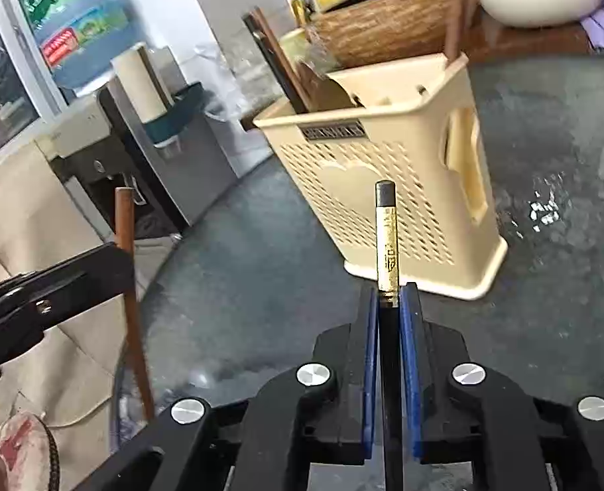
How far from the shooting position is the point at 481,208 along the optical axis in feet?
0.825

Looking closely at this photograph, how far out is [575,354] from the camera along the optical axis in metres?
0.200

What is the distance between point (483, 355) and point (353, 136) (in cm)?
16.1

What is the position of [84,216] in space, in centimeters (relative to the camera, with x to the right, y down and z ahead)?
(-66.4, -6.2, 110.8)

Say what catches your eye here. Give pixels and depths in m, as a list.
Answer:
- black gold-banded chopstick (387, 244): 0.125 m

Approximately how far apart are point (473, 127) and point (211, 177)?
97.0cm

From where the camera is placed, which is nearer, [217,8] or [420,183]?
[420,183]

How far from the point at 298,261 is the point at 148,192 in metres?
0.684

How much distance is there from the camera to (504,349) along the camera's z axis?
23.2 centimetres

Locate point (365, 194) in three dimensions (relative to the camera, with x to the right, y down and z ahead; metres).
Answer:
(0.041, -0.033, 0.262)

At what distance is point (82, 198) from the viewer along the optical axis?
1.093 m

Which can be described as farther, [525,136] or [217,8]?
[217,8]

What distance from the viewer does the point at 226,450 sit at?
0.246 feet

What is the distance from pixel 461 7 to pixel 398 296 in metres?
0.171

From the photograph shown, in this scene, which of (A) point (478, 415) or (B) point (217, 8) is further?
(B) point (217, 8)

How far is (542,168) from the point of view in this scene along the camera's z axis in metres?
0.334

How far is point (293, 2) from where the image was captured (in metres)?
1.094

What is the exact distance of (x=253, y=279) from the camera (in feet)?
1.419
